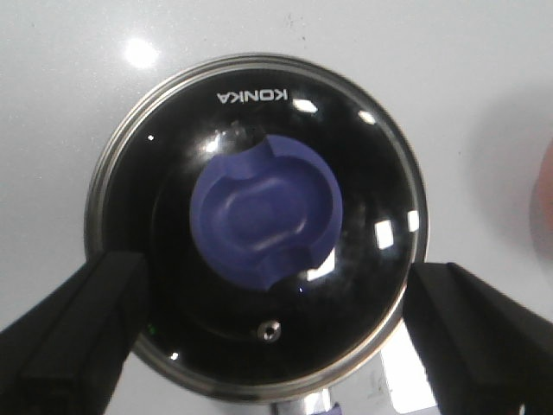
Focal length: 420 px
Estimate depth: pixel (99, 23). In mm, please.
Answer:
About 311 mm.
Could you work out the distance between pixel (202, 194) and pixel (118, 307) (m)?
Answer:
~0.080 m
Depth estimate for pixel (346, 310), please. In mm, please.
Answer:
207 mm or so.
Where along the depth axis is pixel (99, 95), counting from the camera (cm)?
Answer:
Estimated at 30.4 cm.
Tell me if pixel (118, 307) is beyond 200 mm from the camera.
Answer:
nope
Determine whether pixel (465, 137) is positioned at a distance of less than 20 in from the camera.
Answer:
yep
